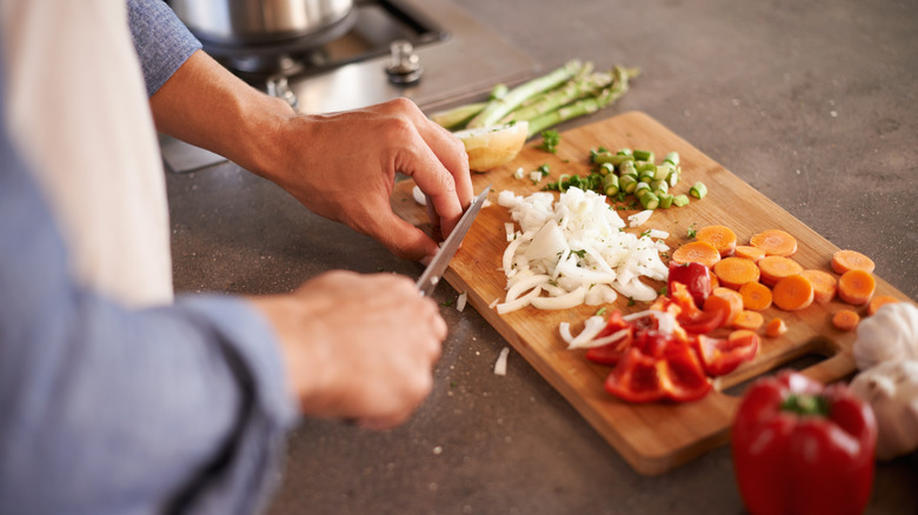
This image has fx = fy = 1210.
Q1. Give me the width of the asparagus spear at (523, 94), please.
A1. ~0.014 m

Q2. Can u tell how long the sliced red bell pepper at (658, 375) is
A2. ~0.065 m

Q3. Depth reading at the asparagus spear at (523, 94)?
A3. ~1.157 m

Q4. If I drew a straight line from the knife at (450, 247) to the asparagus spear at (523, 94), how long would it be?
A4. ~0.295 m

